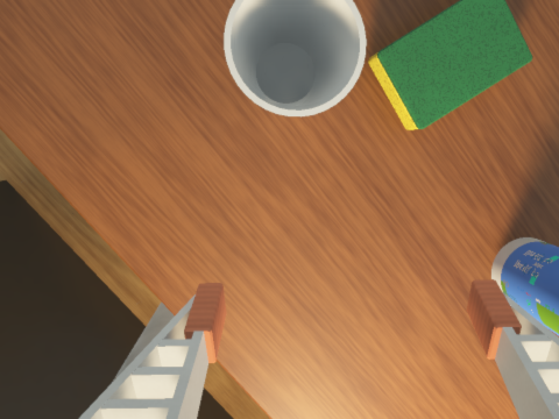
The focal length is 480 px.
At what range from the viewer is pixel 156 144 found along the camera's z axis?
0.341 meters

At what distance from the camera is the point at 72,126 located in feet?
1.108

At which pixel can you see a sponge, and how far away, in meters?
(450,59), 0.306 meters

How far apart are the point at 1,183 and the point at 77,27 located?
79.7cm

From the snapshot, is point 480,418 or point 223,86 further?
point 480,418

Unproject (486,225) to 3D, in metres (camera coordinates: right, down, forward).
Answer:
(0.160, 0.012, 0.358)

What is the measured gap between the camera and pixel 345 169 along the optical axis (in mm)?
348

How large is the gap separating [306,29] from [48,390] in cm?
65.8

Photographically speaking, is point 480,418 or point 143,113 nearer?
point 143,113

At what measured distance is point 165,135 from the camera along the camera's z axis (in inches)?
13.41

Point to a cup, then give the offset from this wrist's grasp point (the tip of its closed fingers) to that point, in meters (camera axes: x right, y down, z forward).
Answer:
(295,52), offset (-0.008, -0.133, 0.200)

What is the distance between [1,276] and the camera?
0.801 meters

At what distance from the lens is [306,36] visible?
30.2cm

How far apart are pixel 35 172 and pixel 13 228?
0.497 feet

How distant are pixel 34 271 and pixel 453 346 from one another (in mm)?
768

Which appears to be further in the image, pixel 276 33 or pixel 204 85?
pixel 204 85

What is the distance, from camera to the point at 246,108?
1.114 ft

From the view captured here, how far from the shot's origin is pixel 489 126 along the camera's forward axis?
0.347m

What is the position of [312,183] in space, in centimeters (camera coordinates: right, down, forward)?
(2.5, -1.9, 34.9)
